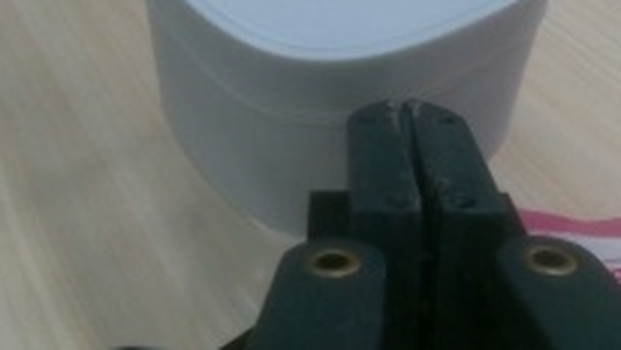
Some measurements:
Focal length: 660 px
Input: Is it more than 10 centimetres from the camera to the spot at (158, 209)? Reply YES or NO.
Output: YES
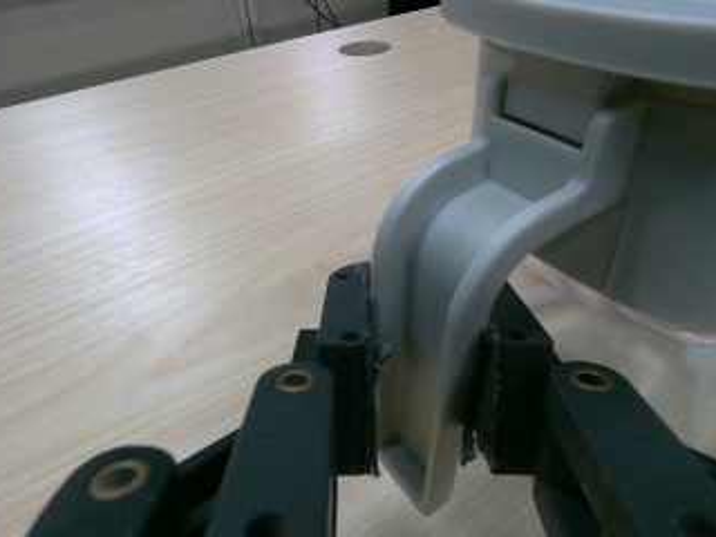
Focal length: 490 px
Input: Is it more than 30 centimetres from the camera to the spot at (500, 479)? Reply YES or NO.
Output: NO
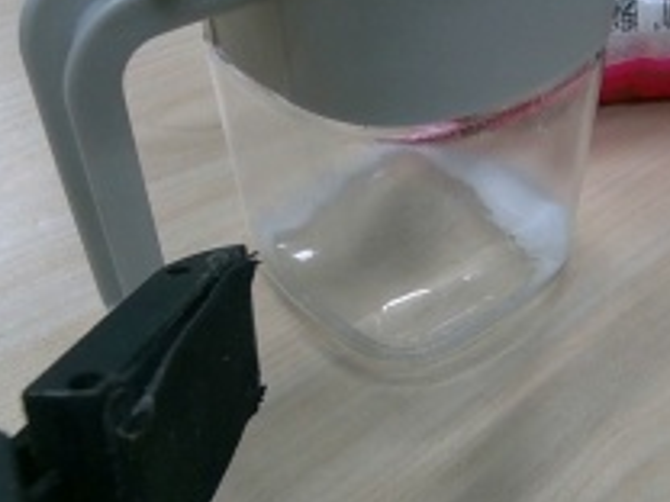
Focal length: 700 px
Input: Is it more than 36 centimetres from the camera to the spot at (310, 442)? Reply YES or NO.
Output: NO
